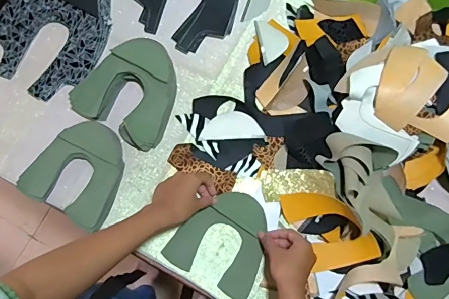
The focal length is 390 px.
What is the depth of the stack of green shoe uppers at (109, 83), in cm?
69.2
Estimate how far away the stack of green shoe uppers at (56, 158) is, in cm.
67.3
